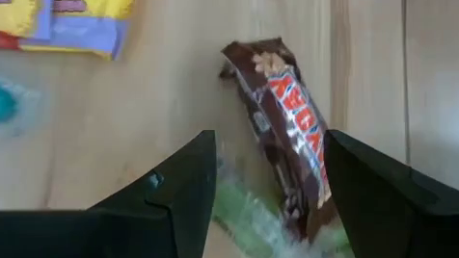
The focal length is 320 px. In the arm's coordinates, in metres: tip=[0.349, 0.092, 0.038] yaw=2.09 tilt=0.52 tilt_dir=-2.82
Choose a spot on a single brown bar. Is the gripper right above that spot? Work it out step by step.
Single brown bar: at (291, 141)
Spot straight below the gripper: (264, 145)
Gap right in the image ≈ 0.011 m
Gap up in the image ≈ 0.001 m
Image right, in the arm's axes = (cos(yaw), sin(yaw)) = (cos(2.09), sin(2.09)) = (-0.496, 0.868)
Image up, in the arm's axes = (-sin(yaw), cos(yaw)) = (-0.868, -0.496)
Move = gap right × image right + gap up × image up = 0.011 × (-0.496, 0.868) + 0.001 × (-0.868, -0.496) = (-0.006, 0.009) m
Goal = tip + move = (0.349, 0.092) + (-0.006, 0.009) = (0.343, 0.101) m
Distance to move = √((-0.006)² + 0.009²) = 0.011 m
Lined up (within 0.02 m)? 0.011 < 0.02, so yes
